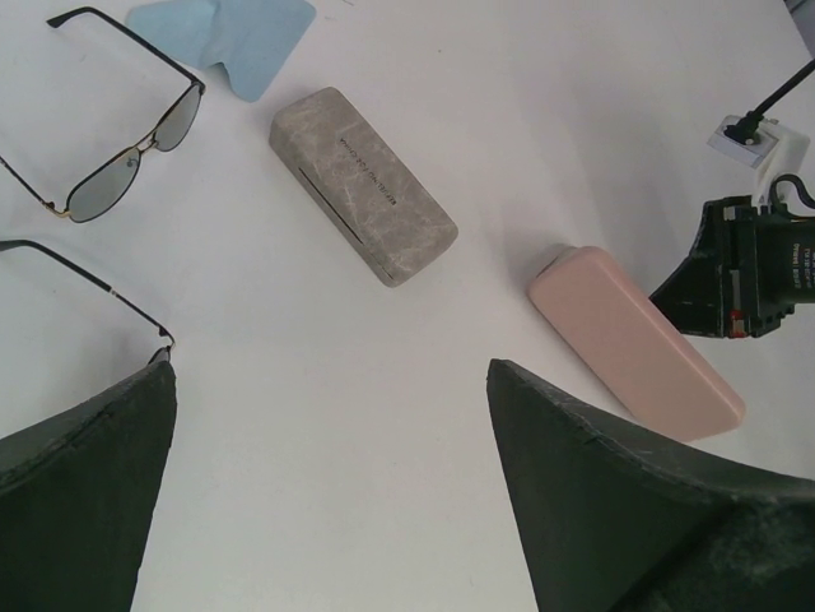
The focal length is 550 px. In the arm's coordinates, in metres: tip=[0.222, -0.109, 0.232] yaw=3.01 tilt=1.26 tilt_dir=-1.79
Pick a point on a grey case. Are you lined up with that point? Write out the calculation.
Grey case: at (381, 209)
Spot straight below the gripper: (247, 460)
Offset right in the picture ≈ 0.085 m
Offset up in the picture ≈ 0.178 m
Picture right, in the arm's axes = (cos(yaw), sin(yaw)) = (cos(3.01), sin(3.01)) = (-0.991, 0.131)
Picture up, in the arm's axes = (-sin(yaw), cos(yaw)) = (-0.131, -0.991)
Move = offset right × picture right + offset up × picture up = 0.085 × (-0.991, 0.131) + 0.178 × (-0.131, -0.991) = (-0.108, -0.165) m
Goal = tip + move = (0.222, -0.109) + (-0.108, -0.165) = (0.114, -0.274) m
Length of the move = √((-0.108)² + (-0.165)²) = 0.197 m
Lined up (within 0.02 m)? 0.197 ≥ 0.02, so no
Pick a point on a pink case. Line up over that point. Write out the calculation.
Pink case: at (647, 364)
Spot straight below the gripper: (247, 460)
Offset right in the picture ≈ 0.276 m
Offset up in the picture ≈ 0.066 m
Picture right, in the arm's axes = (cos(yaw), sin(yaw)) = (cos(3.01), sin(3.01)) = (-0.991, 0.131)
Picture up, in the arm's axes = (-sin(yaw), cos(yaw)) = (-0.131, -0.991)
Move = offset right × picture right + offset up × picture up = 0.276 × (-0.991, 0.131) + 0.066 × (-0.131, -0.991) = (-0.282, -0.029) m
Goal = tip + move = (0.222, -0.109) + (-0.282, -0.029) = (-0.060, -0.138) m
Length of the move = √((-0.282)² + (-0.029)²) = 0.283 m
Lined up before the move (within 0.02 m)? 0.283 ≥ 0.02, so no
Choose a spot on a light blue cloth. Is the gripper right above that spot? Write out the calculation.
Light blue cloth: at (242, 35)
Spot straight below the gripper: (247, 460)
Offset right in the picture ≈ -0.024 m
Offset up in the picture ≈ 0.353 m
Picture right, in the arm's axes = (cos(yaw), sin(yaw)) = (cos(3.01), sin(3.01)) = (-0.991, 0.131)
Picture up, in the arm's axes = (-sin(yaw), cos(yaw)) = (-0.131, -0.991)
Move = offset right × picture right + offset up × picture up = -0.024 × (-0.991, 0.131) + 0.353 × (-0.131, -0.991) = (-0.022, -0.353) m
Goal = tip + move = (0.222, -0.109) + (-0.022, -0.353) = (0.200, -0.462) m
Length of the move = √((-0.022)² + (-0.353)²) = 0.354 m
Lined up (within 0.02 m)? 0.354 ≥ 0.02, so no
